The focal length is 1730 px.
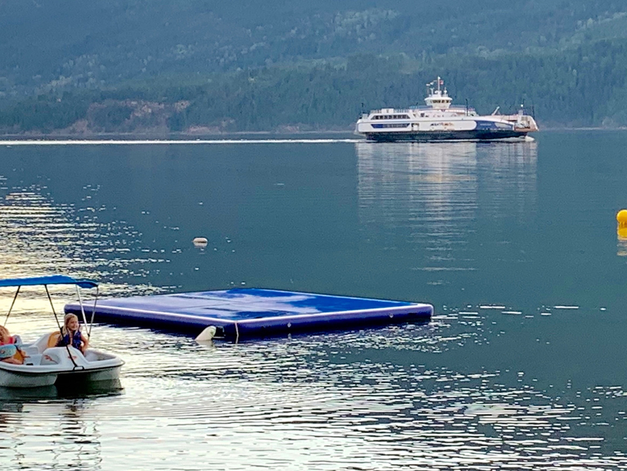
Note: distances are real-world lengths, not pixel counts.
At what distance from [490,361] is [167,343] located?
7343 millimetres

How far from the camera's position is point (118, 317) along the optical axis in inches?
1646

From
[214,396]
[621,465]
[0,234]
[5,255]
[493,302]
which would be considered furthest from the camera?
[0,234]

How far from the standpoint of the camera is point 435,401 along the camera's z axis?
102 ft

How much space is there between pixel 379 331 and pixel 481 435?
12.0m

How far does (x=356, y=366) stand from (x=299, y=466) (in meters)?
8.99

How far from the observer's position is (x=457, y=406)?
30.7 metres

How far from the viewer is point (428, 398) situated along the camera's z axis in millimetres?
31457

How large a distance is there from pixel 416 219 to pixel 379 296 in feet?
101

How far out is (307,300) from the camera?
1707 inches

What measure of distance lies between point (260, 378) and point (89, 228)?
140 feet

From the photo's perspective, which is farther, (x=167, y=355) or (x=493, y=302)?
(x=493, y=302)

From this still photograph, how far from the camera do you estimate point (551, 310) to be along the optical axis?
43.7 meters

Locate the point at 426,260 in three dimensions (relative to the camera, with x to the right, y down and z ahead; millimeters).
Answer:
(3713, 825, 56853)

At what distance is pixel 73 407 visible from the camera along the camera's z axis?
30824 millimetres

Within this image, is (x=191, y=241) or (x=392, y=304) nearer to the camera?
(x=392, y=304)

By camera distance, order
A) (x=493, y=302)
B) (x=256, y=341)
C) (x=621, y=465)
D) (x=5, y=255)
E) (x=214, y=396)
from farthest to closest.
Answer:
1. (x=5, y=255)
2. (x=493, y=302)
3. (x=256, y=341)
4. (x=214, y=396)
5. (x=621, y=465)

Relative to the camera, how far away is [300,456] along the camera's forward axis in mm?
26689

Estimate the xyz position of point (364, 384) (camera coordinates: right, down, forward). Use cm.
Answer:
(98, 283, 3299)

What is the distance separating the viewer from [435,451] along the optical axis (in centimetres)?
2697

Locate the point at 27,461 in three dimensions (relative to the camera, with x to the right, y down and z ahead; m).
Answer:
(-4.40, 3.48, 26.65)

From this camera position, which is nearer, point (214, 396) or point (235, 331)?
point (214, 396)

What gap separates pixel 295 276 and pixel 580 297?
1023 cm
